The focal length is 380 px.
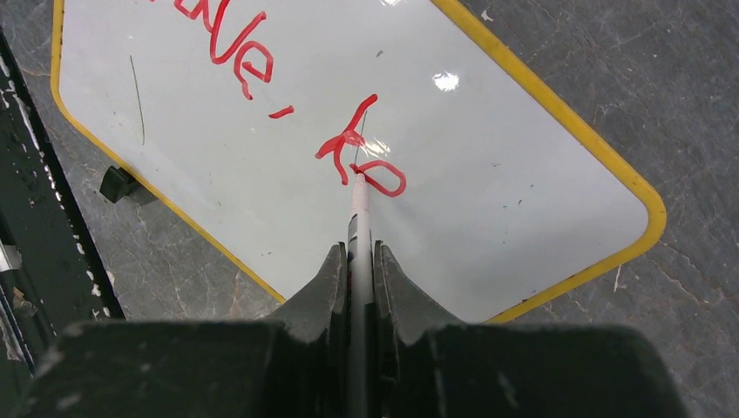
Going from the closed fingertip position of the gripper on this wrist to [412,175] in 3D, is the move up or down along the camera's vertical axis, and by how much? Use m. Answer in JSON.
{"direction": "up", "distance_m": 0.033}

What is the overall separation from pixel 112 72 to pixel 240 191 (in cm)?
9.8

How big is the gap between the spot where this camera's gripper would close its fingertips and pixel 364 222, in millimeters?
14

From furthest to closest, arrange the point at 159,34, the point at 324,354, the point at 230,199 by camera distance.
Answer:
the point at 230,199 → the point at 159,34 → the point at 324,354

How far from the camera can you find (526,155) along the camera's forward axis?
158mm

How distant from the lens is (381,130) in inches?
6.89

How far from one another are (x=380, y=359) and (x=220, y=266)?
22.8cm

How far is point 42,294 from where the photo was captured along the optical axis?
0.891ft

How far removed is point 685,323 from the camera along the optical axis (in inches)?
12.75

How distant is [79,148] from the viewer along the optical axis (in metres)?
0.276

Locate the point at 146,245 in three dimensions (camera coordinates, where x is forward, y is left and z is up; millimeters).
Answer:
(279, 165, -26)

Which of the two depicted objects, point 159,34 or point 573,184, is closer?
point 573,184

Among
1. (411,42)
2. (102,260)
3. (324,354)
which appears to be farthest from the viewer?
(102,260)

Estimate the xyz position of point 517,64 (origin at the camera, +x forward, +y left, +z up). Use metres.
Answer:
(0.143, -0.057, 0.055)

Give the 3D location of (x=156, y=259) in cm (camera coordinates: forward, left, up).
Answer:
(28.0, 15.8, -3.7)

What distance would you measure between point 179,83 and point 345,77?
9.7 centimetres

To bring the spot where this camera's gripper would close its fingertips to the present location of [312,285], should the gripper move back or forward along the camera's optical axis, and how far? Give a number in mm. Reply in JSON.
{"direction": "back", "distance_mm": 48}

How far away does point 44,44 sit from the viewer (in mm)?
275

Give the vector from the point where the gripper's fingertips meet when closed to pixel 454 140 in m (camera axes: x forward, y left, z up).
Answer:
(0.016, -0.040, 0.047)

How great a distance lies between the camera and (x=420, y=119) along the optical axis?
0.166 metres

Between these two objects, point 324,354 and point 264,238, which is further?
point 264,238

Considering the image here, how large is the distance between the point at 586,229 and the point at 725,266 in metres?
0.275

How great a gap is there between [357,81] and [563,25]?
0.247 m

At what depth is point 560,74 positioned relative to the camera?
0.315 meters

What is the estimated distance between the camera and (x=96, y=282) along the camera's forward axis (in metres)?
0.276

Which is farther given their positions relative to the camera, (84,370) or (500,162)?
(500,162)

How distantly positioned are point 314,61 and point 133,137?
141 millimetres
